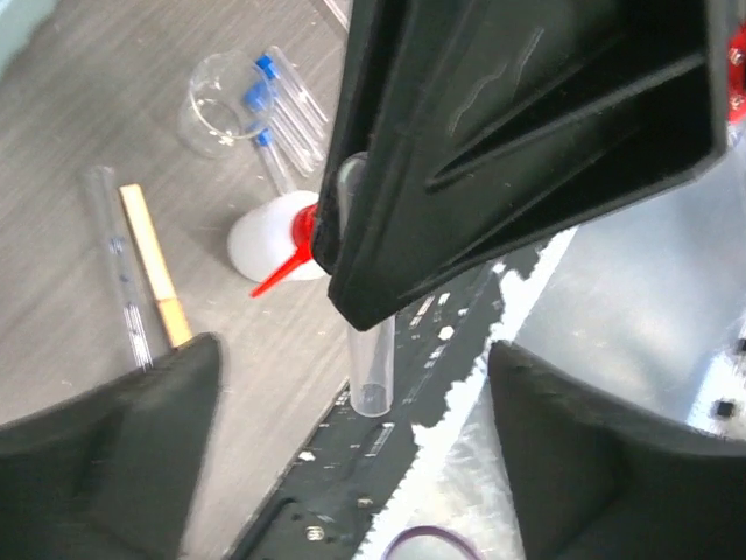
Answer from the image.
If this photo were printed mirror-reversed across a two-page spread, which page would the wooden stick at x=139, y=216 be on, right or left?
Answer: right
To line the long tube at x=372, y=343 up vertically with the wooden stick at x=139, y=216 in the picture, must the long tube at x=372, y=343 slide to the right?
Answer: no
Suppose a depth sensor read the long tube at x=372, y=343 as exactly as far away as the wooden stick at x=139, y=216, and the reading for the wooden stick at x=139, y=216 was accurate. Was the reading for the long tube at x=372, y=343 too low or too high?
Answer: too high
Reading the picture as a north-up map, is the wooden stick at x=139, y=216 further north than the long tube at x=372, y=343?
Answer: yes
